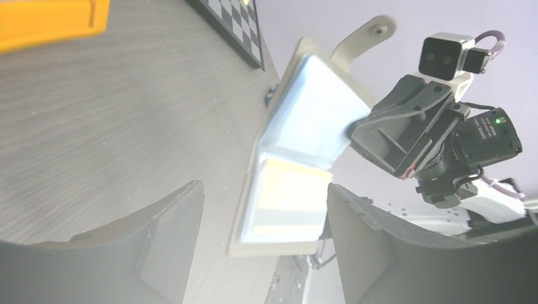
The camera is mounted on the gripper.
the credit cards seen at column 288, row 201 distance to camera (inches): 8.1
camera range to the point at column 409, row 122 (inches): 10.7
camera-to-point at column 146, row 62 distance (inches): 12.2
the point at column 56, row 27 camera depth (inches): 7.4
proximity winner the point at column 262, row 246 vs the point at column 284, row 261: point at column 262, row 246
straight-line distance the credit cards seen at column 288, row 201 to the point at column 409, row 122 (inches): 6.2
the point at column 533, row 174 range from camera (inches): 27.5
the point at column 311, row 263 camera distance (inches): 23.9
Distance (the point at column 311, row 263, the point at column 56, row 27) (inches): 23.1
